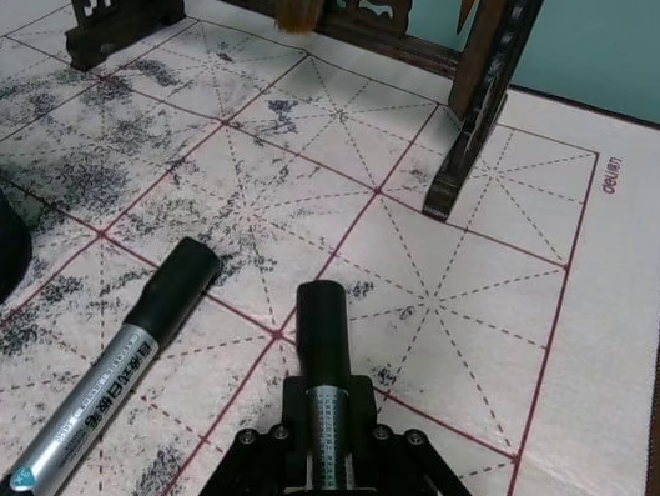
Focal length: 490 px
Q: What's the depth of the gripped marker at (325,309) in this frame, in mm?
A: 173 mm
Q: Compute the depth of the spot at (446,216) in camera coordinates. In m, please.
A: 0.26 m
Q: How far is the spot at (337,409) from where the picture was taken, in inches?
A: 6 in
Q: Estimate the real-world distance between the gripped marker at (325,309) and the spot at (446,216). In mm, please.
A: 109 mm
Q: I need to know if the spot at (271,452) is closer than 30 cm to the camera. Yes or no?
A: Yes
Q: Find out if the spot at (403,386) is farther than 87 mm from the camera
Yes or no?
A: Yes
